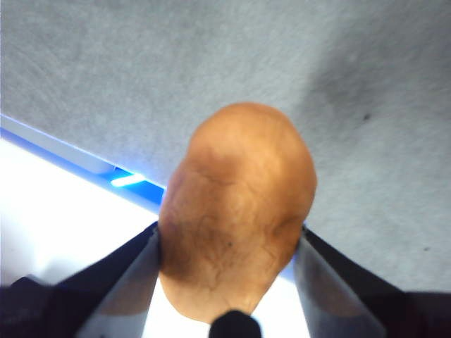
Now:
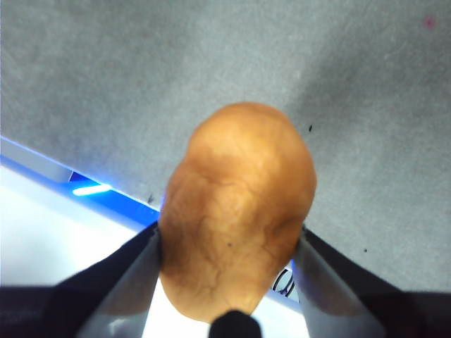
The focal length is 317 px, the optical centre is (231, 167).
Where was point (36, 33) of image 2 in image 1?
[77, 31]
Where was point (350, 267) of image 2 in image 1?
on the gripper
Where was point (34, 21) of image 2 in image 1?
[74, 19]
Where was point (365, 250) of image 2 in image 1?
[428, 248]
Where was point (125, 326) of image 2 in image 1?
on the gripper
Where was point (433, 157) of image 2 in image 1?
out of view
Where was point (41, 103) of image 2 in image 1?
[86, 102]
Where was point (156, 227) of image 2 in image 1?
on the gripper
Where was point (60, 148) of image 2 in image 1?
[106, 146]
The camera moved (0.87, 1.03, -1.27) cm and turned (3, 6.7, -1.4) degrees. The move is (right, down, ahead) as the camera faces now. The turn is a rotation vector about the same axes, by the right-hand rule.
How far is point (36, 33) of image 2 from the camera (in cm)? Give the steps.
Match in image 1: (77, 31)
Lens distortion: small
Corrected for the turn = (77, 31) rotated by (-3, -6.7, 1.4) degrees = (36, 38)
Disparity in y = 38 - 33 = 5 px, too small to triangulate
Estimated depth ≈ 28.9 cm
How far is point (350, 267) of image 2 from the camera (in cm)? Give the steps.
Match in image 1: it moves with the camera, so can't triangulate
Estimated depth ≈ 9.5 cm
